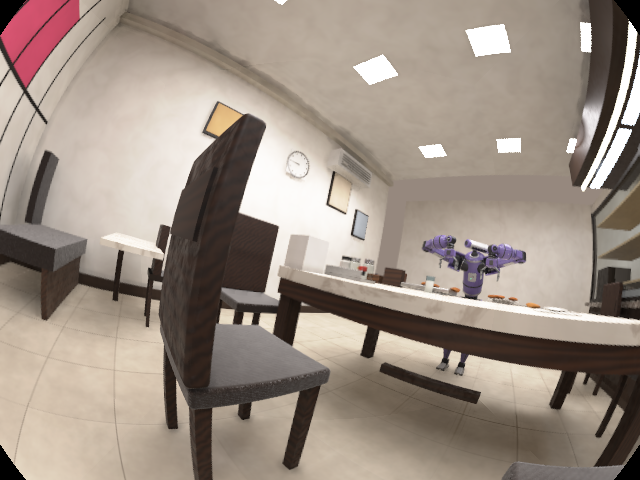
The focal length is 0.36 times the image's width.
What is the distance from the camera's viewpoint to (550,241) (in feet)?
11.53

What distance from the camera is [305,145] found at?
3.60 meters

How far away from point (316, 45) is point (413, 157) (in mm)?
2977

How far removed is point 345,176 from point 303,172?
1014mm

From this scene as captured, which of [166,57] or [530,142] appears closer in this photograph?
[166,57]

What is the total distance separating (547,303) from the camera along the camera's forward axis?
329.0cm

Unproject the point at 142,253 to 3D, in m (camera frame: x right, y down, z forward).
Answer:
(-1.104, 0.084, 1.124)

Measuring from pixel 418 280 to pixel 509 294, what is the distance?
2594mm

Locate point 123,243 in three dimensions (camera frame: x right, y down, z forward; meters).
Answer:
(-1.219, 0.022, 1.051)

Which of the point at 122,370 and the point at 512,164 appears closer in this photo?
the point at 122,370

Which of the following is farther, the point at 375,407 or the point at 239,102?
the point at 239,102

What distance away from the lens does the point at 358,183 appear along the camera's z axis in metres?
4.40

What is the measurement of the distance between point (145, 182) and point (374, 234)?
4.58 m

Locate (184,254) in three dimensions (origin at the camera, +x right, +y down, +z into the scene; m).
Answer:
(-0.302, 0.032, 0.448)

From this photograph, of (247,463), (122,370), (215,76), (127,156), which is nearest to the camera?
(247,463)

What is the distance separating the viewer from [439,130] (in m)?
3.13

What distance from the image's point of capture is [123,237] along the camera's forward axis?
4.602ft

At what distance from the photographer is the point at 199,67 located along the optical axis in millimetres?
2164

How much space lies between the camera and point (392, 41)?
70.53 inches

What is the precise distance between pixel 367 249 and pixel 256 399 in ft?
15.60

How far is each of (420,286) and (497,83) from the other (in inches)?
106.22

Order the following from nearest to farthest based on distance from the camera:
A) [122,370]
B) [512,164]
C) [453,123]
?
1. [122,370]
2. [453,123]
3. [512,164]

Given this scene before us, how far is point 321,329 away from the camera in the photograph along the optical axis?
9.477 feet
